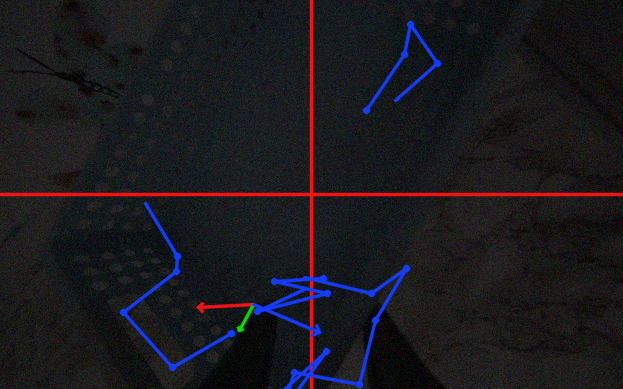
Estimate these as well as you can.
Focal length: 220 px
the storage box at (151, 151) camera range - 7.2 inches
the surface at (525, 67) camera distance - 6.0 inches
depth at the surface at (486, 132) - 6.1 inches
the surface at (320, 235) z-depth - 6.9 inches
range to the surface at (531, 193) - 5.5 inches
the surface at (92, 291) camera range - 5.8 inches
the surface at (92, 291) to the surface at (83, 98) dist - 8.4 inches
